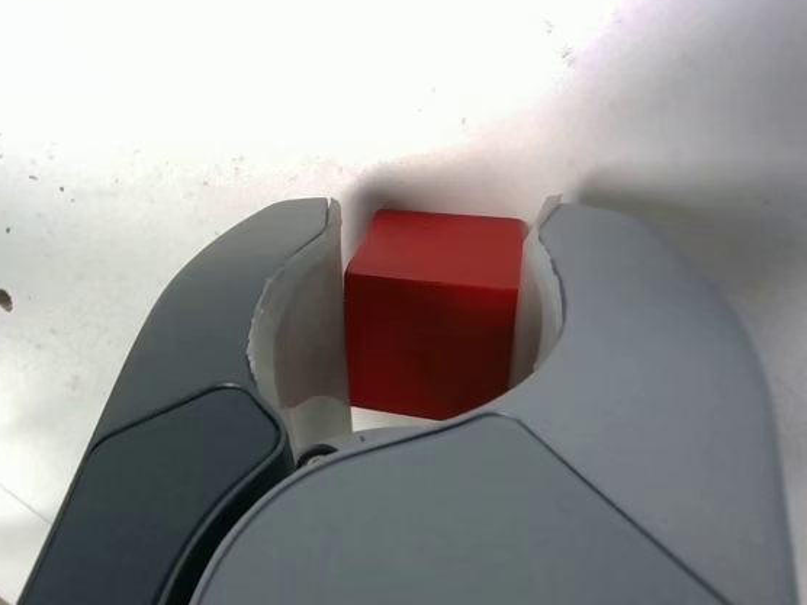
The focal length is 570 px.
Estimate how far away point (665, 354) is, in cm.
6.9
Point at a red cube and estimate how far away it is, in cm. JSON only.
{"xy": [434, 312], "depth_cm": 12.2}
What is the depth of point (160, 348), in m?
0.083
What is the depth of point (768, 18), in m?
0.119
